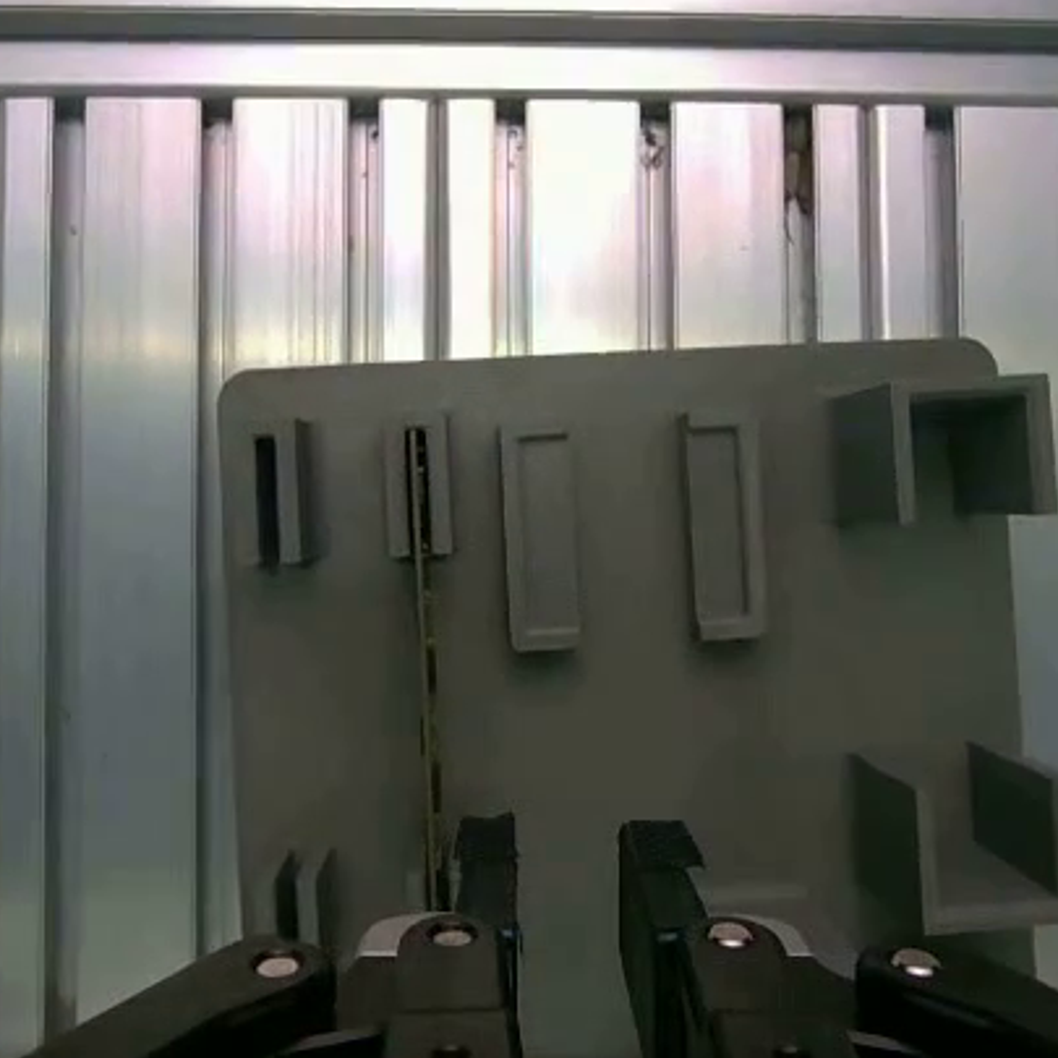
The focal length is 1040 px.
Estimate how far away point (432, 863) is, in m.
0.256
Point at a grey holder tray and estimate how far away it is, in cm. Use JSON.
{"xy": [722, 562], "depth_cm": 26.2}
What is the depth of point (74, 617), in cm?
27.3
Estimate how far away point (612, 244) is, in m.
0.281
